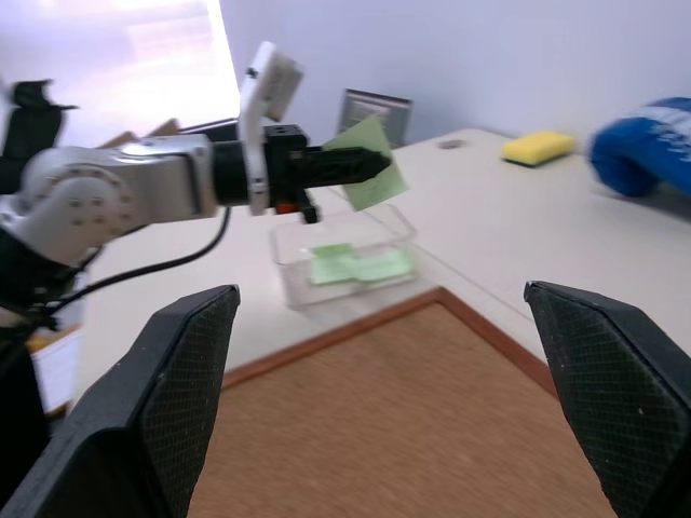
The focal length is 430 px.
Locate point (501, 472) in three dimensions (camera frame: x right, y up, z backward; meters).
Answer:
(0.098, -0.129, -0.257)

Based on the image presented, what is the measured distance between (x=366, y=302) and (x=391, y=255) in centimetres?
8.6

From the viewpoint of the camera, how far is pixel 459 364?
1.114 feet

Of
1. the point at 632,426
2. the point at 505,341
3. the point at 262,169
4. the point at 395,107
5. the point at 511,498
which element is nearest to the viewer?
the point at 632,426

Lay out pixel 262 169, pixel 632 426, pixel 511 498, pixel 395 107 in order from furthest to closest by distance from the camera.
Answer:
pixel 395 107
pixel 262 169
pixel 511 498
pixel 632 426

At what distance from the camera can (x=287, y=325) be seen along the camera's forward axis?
0.425m

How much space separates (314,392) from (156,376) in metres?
0.286

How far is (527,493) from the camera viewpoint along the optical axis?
0.799ft

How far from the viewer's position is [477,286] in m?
0.453

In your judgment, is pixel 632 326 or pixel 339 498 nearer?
pixel 632 326

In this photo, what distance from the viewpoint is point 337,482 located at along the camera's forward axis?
0.265m

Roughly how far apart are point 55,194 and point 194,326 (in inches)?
9.52

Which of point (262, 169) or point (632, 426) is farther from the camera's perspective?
point (262, 169)

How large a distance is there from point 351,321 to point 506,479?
20.1cm

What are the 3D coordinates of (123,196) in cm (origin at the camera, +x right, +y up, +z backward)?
(-14.3, 4.2, -27.7)

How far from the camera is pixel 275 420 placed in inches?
12.39

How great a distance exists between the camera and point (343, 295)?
0.458m

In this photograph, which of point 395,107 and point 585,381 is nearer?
point 585,381

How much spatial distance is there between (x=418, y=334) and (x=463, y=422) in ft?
0.329

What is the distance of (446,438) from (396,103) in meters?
0.931

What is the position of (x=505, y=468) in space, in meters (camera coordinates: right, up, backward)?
(0.101, -0.128, -0.258)

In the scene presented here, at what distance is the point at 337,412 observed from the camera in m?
0.313

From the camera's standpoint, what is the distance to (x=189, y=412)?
7.1 cm
